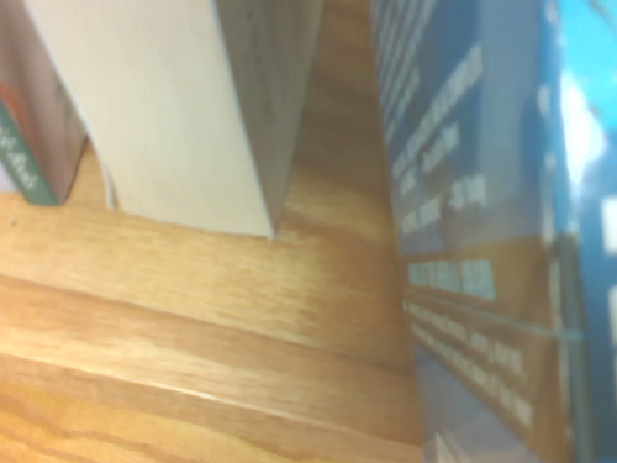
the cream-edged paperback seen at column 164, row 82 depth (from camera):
0.16 m.
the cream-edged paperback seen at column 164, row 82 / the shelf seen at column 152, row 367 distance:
0.07 m.
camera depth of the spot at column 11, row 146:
0.18 m.
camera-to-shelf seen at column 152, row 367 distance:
0.17 m.
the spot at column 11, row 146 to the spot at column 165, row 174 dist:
0.04 m.
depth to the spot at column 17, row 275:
0.18 m.
